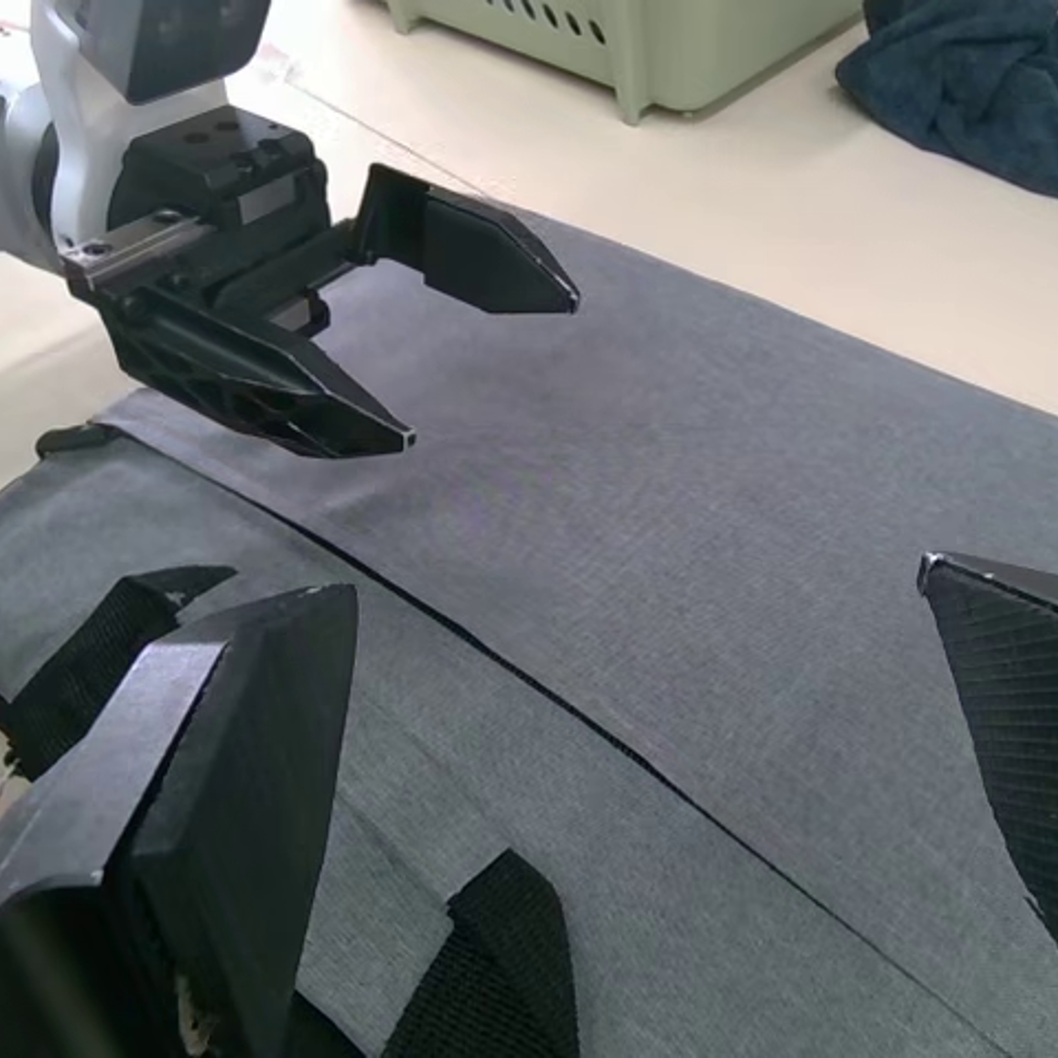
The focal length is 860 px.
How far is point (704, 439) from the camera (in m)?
0.291
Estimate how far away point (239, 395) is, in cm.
20.8
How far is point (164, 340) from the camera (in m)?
0.209
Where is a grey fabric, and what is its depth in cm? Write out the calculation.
Pixel: (706, 957)
Endpoints: (313, 997), (544, 697)
Span in pixels = √((544 - 313)² + (997 - 697)²) = 379 px
Actual span ≈ 8.6 cm
Depth = focal length × actual span / span in pixels = 860 × 8.6 / 379 = 19.5 cm
